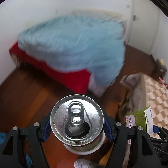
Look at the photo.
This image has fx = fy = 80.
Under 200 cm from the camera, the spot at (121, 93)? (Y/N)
Y.
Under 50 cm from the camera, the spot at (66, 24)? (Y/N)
N.
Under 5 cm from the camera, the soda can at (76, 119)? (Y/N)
N.
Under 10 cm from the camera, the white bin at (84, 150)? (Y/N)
N.
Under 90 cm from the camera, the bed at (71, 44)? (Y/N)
Y.
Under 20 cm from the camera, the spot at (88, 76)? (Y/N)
N.
